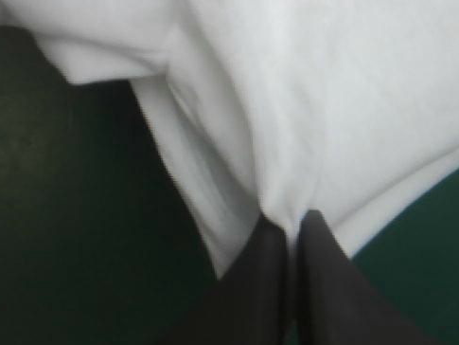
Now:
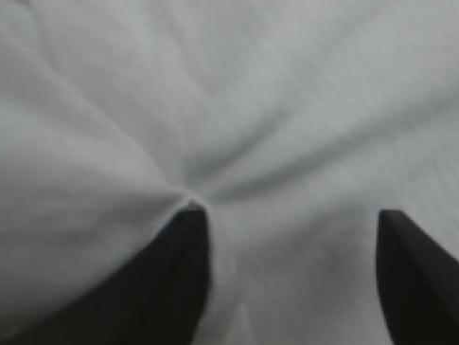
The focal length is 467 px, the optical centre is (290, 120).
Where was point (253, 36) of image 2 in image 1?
out of view
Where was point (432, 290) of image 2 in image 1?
on the gripper
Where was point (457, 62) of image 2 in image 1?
out of view
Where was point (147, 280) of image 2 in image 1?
on the gripper
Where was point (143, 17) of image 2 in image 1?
out of view
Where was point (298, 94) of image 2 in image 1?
out of view
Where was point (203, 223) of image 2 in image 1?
on the gripper
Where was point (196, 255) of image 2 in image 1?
on the gripper
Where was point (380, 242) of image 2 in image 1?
on the gripper
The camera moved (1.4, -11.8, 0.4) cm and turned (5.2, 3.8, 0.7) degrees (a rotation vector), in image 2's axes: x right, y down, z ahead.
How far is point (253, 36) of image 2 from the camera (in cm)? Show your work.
In image 1: out of view, so can't triangulate
Estimated depth ≈ 12.0 cm
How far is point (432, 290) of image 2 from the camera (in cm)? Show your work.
In image 1: it moves with the camera, so can't triangulate
Estimated depth ≈ 8.1 cm
